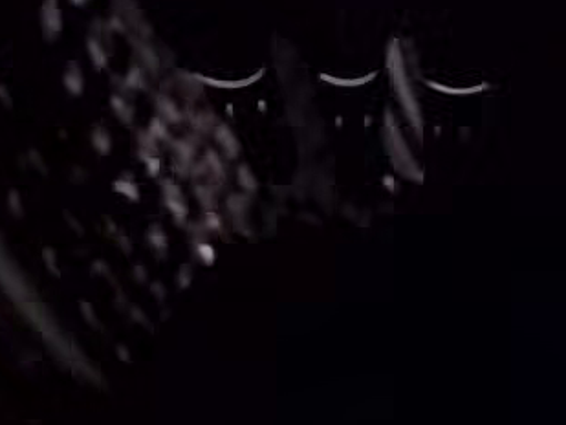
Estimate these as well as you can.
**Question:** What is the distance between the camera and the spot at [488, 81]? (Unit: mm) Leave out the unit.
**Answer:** 63

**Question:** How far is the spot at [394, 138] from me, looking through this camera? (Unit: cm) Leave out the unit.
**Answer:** 8

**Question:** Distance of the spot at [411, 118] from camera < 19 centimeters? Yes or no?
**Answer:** Yes

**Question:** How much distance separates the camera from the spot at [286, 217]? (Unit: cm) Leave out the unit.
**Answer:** 10

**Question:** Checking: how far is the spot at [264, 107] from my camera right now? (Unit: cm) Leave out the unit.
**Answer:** 9

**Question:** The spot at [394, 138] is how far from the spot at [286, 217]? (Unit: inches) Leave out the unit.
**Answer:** 1

